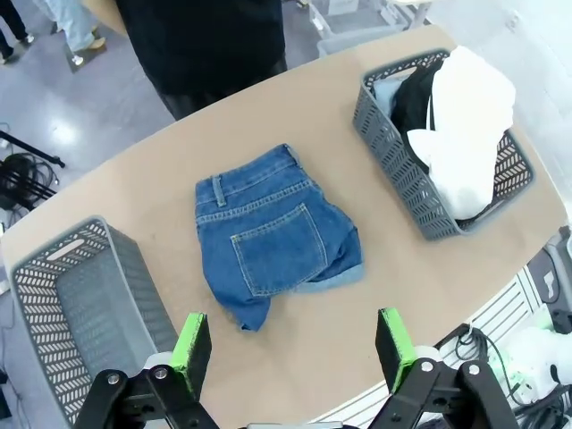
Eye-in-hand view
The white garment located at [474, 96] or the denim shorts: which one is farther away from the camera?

The denim shorts.

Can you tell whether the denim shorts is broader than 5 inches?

Yes.

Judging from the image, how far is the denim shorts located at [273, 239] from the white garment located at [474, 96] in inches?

14.5 inches.

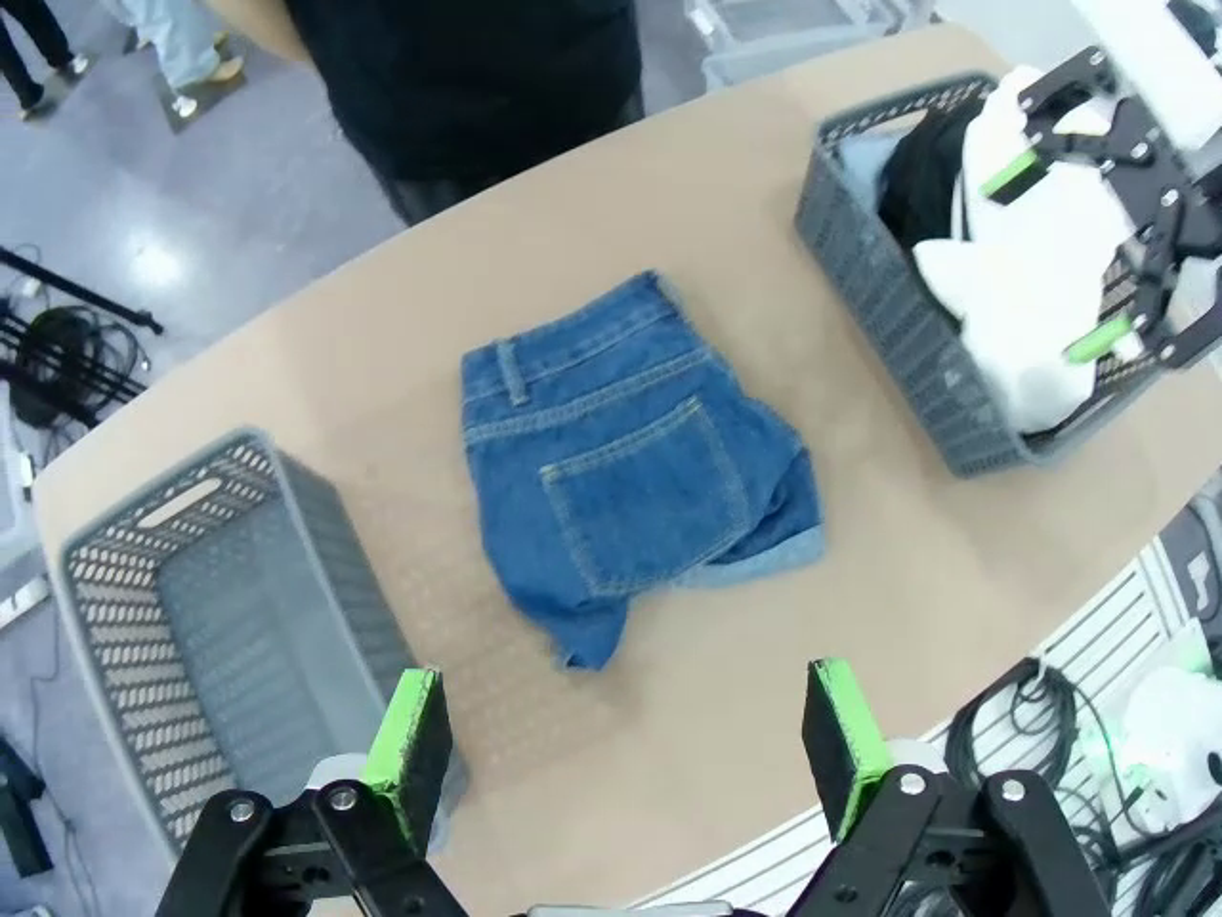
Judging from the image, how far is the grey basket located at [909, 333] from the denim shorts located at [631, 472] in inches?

9.3 inches.

